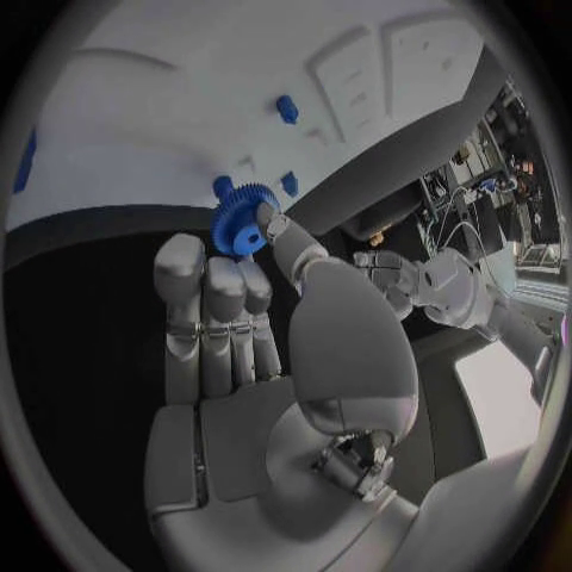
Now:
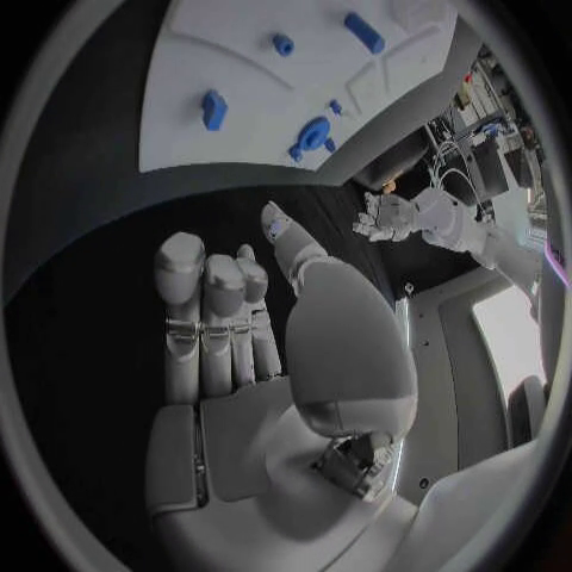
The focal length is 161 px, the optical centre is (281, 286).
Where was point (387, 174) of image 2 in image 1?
[376, 225]
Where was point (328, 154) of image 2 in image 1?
[298, 194]
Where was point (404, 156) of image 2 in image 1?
[396, 209]
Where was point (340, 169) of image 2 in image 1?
[323, 216]
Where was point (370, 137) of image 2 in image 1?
[360, 179]
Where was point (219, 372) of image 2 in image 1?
moved
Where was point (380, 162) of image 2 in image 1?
[370, 213]
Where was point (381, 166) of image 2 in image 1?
[370, 216]
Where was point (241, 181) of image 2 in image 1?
[154, 224]
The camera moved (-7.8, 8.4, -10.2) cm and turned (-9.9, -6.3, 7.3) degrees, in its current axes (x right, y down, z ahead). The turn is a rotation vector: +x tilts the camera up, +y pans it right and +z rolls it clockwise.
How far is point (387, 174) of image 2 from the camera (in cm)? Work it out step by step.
In image 1: (376, 225)
Lens distortion: too large to triangulate
Depth ~ 106.1 cm
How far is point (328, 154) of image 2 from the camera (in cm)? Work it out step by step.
In image 1: (298, 194)
Lens distortion: too large to triangulate
Depth ~ 33.7 cm
